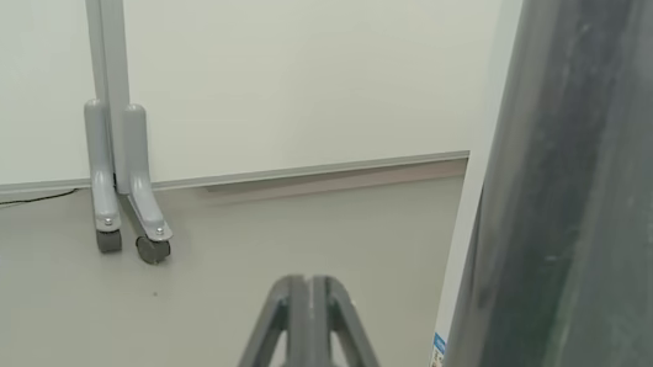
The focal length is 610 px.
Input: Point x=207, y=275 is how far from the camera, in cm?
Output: Roughly 95.8 cm from the viewpoint.
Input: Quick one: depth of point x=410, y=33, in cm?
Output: It's about 128.1 cm away.
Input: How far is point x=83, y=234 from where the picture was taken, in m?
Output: 1.012 m, roughly.
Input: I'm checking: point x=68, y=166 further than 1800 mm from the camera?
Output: no
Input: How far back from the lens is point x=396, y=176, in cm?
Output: I'd say 140.2 cm.
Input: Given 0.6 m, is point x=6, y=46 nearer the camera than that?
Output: no
